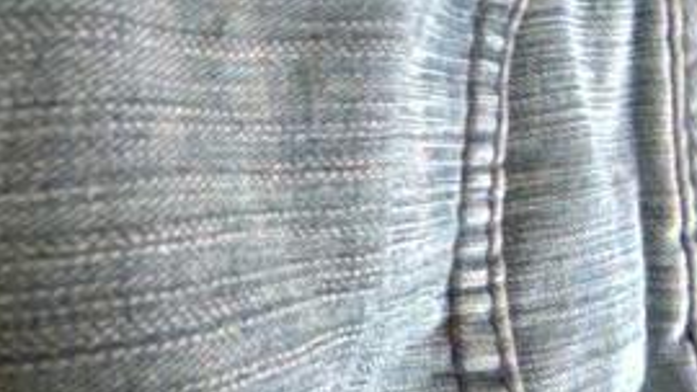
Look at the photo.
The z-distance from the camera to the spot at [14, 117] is 60 mm.
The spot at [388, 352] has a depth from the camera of 108 mm.
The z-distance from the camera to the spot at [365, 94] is 101 mm.
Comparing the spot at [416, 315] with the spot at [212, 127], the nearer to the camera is the spot at [212, 127].
